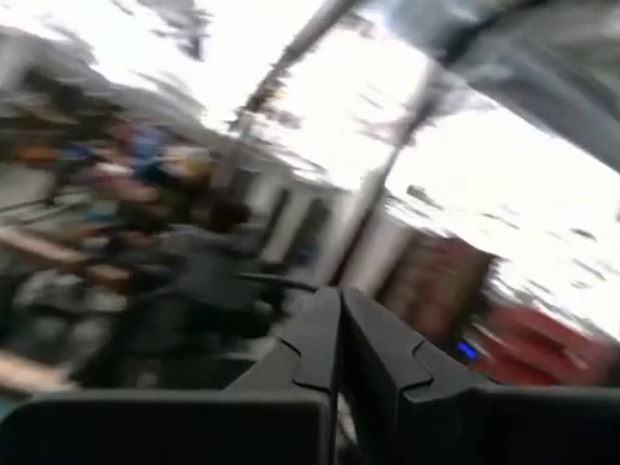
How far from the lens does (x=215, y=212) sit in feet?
6.926

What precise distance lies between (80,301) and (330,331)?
3.110m

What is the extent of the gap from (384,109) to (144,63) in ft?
8.282

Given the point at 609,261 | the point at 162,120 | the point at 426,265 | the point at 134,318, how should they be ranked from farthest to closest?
the point at 162,120
the point at 609,261
the point at 426,265
the point at 134,318

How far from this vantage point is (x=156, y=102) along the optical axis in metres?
4.400

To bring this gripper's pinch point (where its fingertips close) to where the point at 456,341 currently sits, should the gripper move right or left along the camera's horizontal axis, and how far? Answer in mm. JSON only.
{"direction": "right", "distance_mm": 947}

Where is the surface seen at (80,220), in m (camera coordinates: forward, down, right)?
(2.104, -0.062, -1.166)

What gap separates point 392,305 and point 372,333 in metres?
3.554

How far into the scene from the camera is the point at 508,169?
385.2cm

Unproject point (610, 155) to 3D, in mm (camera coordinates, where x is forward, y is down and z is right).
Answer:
(3062, -562, 2196)

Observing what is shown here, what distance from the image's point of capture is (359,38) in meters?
3.726

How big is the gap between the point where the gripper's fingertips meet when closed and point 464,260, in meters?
3.132

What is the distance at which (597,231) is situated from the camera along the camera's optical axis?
151.38 inches

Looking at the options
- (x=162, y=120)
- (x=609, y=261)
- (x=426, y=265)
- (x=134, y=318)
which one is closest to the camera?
(x=134, y=318)

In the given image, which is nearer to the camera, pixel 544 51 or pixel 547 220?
pixel 544 51

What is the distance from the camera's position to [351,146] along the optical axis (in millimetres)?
4125

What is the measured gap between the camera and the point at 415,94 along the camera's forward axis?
12.967 feet

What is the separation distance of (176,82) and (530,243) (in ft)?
12.687

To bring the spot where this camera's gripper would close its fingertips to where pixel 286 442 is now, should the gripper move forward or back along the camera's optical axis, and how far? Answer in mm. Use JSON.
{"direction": "back", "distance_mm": 74}

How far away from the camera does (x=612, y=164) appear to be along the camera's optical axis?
3123mm

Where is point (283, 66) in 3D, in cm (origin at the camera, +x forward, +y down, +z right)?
(291.6, -115.5, -18.5)

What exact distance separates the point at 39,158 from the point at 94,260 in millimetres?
3546

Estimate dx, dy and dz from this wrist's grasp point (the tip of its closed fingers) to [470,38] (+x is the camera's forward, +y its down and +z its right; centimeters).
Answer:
(242.2, -119.4, 96.1)

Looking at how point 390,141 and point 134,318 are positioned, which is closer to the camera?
point 134,318

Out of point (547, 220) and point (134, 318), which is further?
point (547, 220)

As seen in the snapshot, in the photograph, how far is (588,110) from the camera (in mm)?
2789

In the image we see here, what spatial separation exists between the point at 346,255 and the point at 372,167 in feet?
3.005
